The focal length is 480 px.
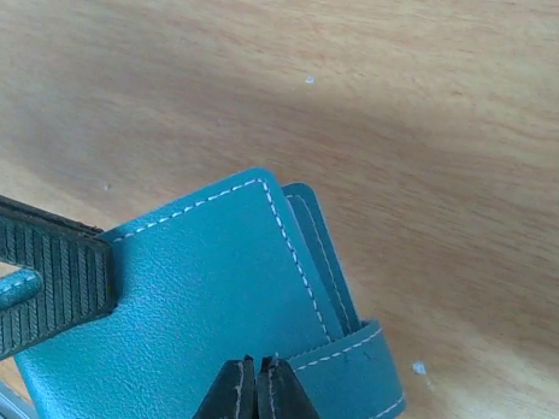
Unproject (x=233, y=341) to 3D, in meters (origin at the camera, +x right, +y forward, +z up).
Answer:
(-0.010, 0.104, -0.029)

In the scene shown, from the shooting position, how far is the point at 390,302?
0.572 feet

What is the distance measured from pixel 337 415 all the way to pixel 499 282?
3.37 inches

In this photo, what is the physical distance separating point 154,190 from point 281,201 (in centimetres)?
12.6

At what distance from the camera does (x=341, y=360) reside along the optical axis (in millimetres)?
106

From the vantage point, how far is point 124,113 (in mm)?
233

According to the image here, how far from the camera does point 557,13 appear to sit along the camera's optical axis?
162 mm

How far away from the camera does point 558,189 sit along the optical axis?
157mm

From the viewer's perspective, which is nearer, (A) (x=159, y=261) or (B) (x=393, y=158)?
(A) (x=159, y=261)

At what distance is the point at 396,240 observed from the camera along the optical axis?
0.176 meters

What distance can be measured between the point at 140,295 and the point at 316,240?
0.146 feet

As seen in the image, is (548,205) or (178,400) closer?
(178,400)

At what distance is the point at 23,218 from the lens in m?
0.101

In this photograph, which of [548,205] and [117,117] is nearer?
[548,205]

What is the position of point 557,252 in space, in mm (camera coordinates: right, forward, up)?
(89, 155, -14)

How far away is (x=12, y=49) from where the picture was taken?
0.273 m

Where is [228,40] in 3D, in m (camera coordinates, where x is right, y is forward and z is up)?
(-0.023, 0.213, 0.076)

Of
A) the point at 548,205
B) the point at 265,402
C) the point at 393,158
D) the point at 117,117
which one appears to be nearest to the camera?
the point at 265,402

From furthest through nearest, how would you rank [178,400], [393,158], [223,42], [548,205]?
1. [223,42]
2. [393,158]
3. [548,205]
4. [178,400]

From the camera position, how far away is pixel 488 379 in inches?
6.28

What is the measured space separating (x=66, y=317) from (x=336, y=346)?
6.0 centimetres

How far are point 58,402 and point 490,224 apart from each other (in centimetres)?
14.2
